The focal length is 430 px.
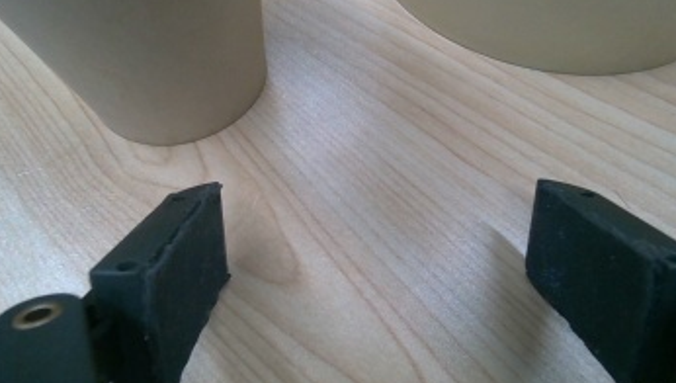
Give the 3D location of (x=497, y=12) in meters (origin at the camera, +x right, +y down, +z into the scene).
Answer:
(0.047, -0.053, 0.123)

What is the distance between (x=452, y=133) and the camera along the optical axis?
0.397 ft

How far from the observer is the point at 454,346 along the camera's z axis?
0.311 feet

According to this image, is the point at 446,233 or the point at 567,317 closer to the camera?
the point at 567,317

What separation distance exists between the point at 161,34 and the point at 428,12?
0.09m

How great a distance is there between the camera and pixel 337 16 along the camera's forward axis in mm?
144

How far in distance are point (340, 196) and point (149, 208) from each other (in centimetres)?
5.0

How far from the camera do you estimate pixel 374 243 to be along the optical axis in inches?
4.18

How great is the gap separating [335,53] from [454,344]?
0.09 m

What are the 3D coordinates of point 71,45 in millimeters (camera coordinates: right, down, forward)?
(-54, -29, 84)

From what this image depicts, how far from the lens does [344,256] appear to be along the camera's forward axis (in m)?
0.10

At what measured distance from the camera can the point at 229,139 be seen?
0.395 ft

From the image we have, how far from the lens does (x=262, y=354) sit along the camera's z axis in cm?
9.5

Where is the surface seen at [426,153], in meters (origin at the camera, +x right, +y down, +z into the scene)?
(0.025, -0.011, 0.118)

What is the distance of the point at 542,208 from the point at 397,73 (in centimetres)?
6.8

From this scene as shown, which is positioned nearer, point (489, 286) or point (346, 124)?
point (489, 286)

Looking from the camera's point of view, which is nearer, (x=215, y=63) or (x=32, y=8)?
(x=32, y=8)

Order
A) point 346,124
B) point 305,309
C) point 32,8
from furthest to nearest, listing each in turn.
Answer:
point 346,124 → point 305,309 → point 32,8

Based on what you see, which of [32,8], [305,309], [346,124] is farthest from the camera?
[346,124]

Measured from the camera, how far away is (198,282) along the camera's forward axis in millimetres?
74

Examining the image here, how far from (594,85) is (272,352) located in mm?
122

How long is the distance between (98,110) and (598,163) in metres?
0.14

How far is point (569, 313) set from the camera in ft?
0.24
